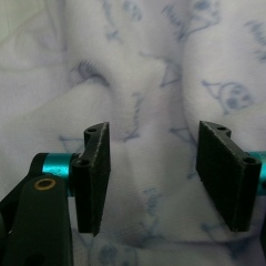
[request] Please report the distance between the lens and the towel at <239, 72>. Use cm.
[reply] 12.1cm
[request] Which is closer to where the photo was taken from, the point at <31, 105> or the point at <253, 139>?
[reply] the point at <253, 139>
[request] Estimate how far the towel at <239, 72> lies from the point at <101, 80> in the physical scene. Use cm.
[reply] 7.1cm
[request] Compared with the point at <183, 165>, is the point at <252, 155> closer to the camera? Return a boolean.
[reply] true
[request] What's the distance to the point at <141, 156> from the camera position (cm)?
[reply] 11.7cm
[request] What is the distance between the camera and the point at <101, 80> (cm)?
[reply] 12.8cm
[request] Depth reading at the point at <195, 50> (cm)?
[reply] 12.1cm
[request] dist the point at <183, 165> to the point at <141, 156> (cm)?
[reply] 2.0cm
